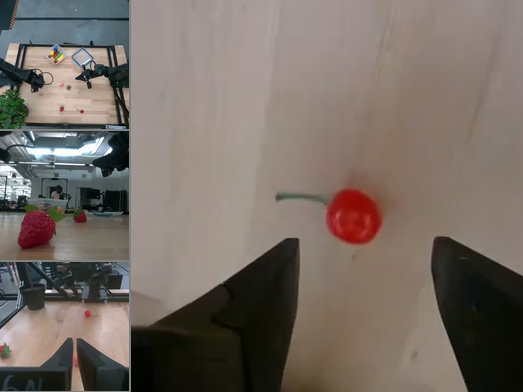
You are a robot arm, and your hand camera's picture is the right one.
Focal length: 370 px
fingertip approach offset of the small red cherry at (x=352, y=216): 2.0 in
